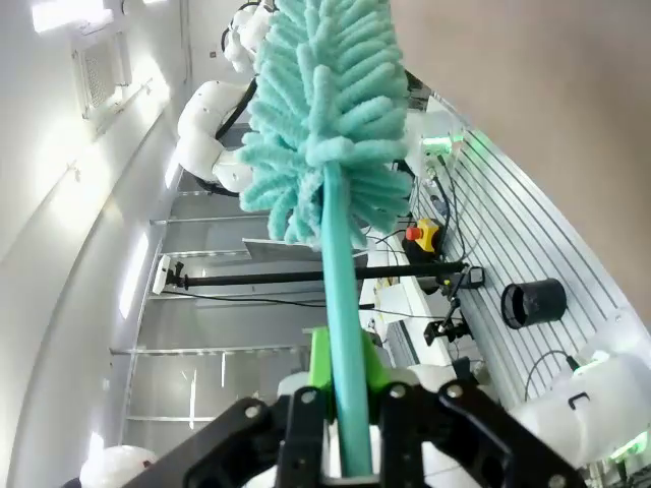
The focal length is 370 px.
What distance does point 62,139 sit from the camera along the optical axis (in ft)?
6.427

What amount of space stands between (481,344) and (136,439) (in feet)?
8.296

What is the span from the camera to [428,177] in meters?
0.979

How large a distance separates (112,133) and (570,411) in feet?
11.464

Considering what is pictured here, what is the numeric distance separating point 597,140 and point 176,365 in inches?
119.53

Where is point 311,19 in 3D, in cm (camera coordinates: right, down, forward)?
(-0.8, -11.9, 16.0)

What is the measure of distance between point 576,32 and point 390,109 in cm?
37.7

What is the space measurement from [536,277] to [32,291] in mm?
2351

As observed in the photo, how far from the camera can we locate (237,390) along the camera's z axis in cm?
266.6

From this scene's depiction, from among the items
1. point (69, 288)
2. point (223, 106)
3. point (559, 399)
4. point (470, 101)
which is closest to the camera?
point (559, 399)

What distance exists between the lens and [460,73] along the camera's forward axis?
60.2 cm

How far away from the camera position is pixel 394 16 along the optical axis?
2.860ft

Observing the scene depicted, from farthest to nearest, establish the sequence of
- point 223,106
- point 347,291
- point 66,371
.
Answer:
point 66,371, point 223,106, point 347,291

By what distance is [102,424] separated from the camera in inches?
84.71

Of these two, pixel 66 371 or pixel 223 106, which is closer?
pixel 223 106

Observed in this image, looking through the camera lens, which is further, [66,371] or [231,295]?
[231,295]

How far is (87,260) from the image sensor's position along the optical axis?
235.3cm

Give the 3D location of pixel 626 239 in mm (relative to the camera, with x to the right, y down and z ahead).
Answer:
(317, -14, 296)

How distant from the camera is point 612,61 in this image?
268 millimetres

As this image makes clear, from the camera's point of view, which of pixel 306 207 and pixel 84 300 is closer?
pixel 306 207

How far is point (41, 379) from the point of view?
160.3cm

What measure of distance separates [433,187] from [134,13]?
12.301ft

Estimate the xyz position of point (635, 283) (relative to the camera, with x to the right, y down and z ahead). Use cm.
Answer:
(32.2, 3.2, 28.4)
